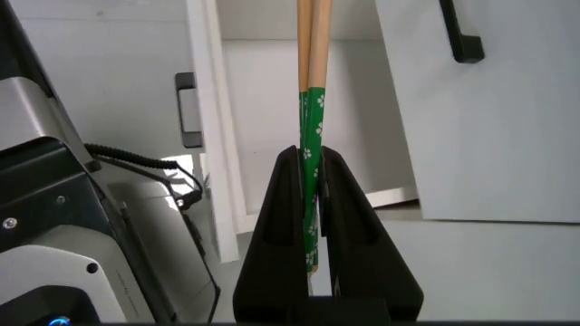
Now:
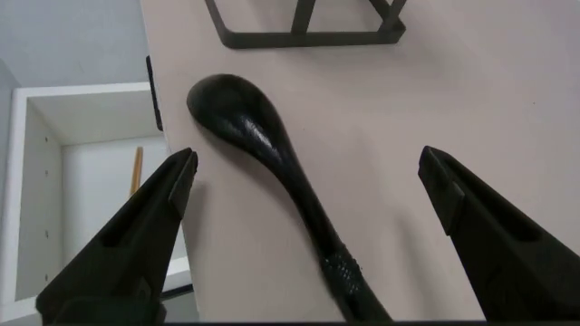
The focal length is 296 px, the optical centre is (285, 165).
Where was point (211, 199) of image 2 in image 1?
out of view
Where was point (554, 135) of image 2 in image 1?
out of view
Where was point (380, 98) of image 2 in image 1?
out of view
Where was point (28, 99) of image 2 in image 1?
out of view
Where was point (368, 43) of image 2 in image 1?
out of view
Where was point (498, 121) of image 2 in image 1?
out of view
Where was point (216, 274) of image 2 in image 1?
out of view
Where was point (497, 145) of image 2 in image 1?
out of view
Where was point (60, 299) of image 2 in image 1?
on the gripper
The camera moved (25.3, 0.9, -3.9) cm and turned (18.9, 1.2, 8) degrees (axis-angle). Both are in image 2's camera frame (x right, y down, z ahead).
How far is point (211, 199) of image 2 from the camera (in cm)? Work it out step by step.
Match in image 1: out of view, so can't triangulate
Estimated depth ≈ 13.9 cm
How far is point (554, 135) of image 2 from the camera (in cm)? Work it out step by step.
Match in image 1: out of view, so can't triangulate
Estimated depth ≈ 23.3 cm
